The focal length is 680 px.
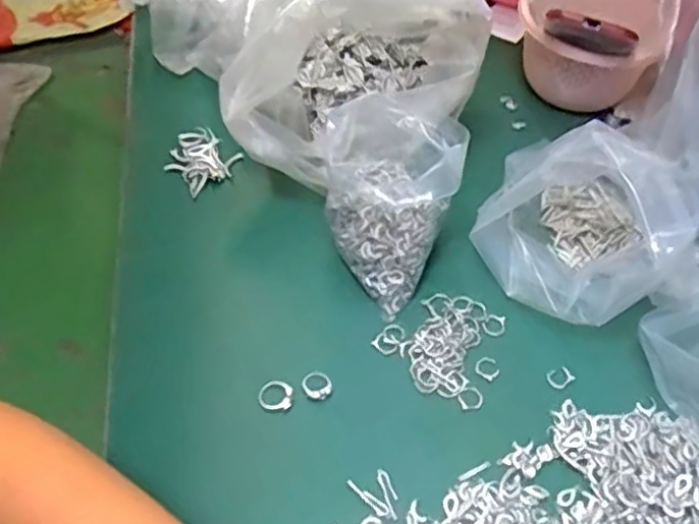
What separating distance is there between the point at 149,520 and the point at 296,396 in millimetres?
152

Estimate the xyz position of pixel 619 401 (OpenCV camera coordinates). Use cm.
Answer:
(19.3, 10.0, 47.8)

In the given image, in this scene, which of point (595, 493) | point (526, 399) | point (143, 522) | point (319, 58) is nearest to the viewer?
point (143, 522)

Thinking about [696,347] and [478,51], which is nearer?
[696,347]

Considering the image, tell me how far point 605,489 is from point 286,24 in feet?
1.251

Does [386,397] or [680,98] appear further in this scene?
[680,98]

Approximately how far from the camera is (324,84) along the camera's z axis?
63.8 centimetres

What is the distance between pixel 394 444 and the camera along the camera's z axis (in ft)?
1.491

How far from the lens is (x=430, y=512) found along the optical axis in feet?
1.394

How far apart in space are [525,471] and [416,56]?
42.8 cm

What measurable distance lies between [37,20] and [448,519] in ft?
5.871

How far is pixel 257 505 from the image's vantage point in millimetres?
434

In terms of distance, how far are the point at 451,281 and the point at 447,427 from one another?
123mm

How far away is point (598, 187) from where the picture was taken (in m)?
0.592

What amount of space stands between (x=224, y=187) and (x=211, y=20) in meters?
0.184

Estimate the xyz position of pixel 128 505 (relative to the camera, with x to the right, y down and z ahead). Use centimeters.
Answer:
(-10.4, 11.6, 33.3)

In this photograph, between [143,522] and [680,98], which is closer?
[143,522]

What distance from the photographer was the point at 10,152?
1.559 meters

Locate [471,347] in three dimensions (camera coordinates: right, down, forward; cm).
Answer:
(9.0, 6.3, 50.0)

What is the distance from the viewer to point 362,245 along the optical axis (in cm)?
50.9

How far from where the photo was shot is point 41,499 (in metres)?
0.317

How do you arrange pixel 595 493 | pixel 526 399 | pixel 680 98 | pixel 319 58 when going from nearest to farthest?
pixel 595 493
pixel 526 399
pixel 680 98
pixel 319 58

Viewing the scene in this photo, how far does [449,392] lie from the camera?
480mm
